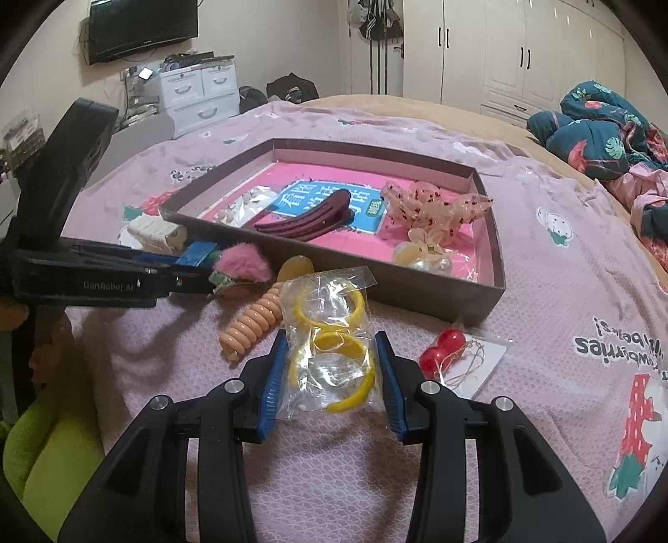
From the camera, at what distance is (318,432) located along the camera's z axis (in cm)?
11.0

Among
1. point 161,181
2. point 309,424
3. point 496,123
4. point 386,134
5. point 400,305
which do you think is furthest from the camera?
point 496,123

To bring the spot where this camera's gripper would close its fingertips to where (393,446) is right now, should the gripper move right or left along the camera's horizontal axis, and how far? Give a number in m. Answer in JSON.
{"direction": "right", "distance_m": 0.028}

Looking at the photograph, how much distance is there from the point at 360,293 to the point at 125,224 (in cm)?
30.7

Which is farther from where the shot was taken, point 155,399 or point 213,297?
point 213,297

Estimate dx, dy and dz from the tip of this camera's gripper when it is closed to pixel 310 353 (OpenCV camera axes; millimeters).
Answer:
(-10, -4, -25)

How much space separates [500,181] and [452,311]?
1.003 ft

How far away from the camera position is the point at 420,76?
1.85 m

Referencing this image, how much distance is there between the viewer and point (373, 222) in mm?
241

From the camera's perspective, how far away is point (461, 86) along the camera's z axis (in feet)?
5.60

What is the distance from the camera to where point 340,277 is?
0.473 ft

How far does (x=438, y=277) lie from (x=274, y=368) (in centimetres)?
10.3

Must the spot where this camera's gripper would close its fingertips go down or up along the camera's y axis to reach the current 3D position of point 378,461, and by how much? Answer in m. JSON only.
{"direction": "down", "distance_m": 0.052}

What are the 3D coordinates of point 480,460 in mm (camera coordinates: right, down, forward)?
(47, 59, 55)

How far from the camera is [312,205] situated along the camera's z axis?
10.38 inches

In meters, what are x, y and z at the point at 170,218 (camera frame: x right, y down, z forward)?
(-0.153, -0.053, 0.204)

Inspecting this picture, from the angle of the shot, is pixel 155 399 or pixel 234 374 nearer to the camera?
pixel 155 399

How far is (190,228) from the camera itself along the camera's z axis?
19.9cm

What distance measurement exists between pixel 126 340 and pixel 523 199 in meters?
0.47

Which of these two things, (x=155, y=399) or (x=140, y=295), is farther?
(x=140, y=295)

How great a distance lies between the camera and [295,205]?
265 mm

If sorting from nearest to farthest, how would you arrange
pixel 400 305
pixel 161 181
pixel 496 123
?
pixel 400 305 < pixel 161 181 < pixel 496 123

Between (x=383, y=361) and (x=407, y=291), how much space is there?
71 millimetres

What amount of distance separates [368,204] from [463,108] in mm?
2531

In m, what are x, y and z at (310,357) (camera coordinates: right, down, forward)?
(-0.009, 0.034, 0.103)

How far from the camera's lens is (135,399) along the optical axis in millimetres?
110

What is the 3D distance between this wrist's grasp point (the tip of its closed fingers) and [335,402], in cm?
4.1
